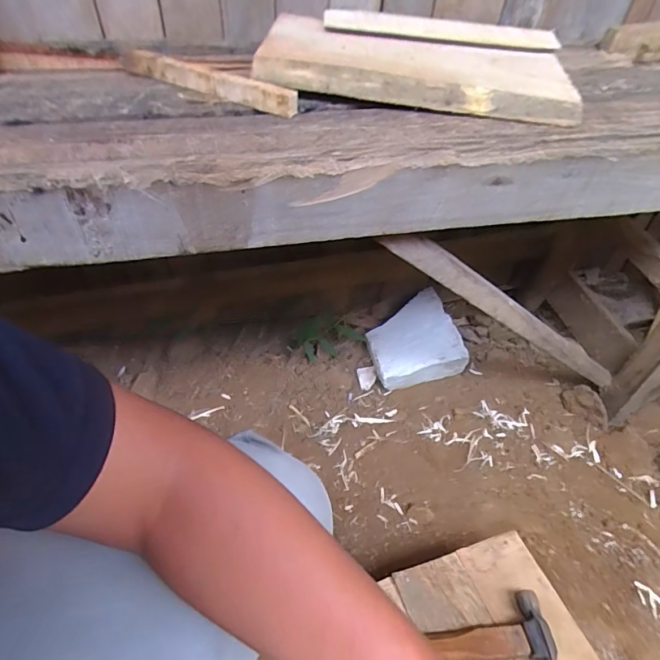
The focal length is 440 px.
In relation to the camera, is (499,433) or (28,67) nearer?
(28,67)

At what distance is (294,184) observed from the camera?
0.384m

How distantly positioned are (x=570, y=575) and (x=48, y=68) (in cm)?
95.7

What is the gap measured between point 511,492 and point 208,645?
0.639 metres

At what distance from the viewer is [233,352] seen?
1062mm

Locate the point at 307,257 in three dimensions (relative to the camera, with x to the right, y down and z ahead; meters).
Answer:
(-0.046, -0.144, 0.879)

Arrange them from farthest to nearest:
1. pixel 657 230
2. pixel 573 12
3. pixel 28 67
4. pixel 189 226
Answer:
pixel 657 230, pixel 573 12, pixel 28 67, pixel 189 226

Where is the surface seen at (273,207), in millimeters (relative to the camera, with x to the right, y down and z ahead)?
(-51, -110, 395)

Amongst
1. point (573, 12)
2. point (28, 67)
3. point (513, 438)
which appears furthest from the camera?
point (513, 438)

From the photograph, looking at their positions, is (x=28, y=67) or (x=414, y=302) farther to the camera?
(x=414, y=302)

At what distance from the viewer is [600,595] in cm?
62.7

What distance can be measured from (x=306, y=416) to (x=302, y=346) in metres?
0.174

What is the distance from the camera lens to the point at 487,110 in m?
0.445

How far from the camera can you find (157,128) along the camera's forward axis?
409 mm

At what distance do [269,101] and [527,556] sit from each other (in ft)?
2.055

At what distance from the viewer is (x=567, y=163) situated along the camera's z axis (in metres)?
0.431

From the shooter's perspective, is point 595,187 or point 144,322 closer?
point 595,187

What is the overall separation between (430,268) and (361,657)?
405 millimetres

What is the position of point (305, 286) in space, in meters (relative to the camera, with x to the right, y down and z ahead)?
(-0.053, -0.095, 0.950)

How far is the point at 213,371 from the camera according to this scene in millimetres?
1018

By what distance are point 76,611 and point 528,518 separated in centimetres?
68.8

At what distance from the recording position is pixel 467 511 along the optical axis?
75.3 centimetres

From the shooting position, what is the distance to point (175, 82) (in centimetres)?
47.1
